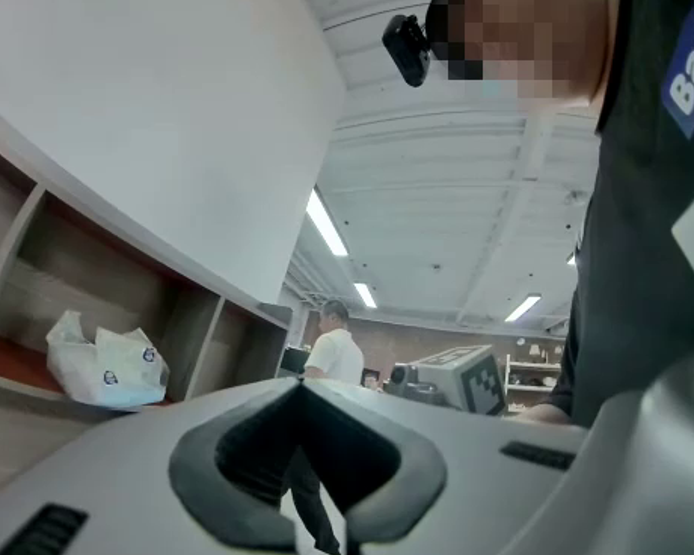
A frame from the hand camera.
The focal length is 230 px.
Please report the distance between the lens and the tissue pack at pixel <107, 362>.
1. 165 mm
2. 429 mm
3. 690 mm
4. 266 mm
1. 165 mm
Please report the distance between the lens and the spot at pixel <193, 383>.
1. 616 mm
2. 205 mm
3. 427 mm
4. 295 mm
4. 295 mm
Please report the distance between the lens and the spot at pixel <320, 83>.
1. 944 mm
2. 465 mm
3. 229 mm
1. 944 mm
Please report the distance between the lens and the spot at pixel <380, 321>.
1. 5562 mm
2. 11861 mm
1. 5562 mm
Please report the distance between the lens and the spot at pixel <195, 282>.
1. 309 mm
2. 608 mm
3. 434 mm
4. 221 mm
1. 309 mm
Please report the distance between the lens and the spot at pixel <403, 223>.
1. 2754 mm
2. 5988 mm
1. 2754 mm
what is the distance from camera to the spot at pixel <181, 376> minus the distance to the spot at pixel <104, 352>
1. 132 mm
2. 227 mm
1. 132 mm
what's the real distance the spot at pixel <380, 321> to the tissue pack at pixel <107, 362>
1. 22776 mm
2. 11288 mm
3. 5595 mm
3. 5595 mm
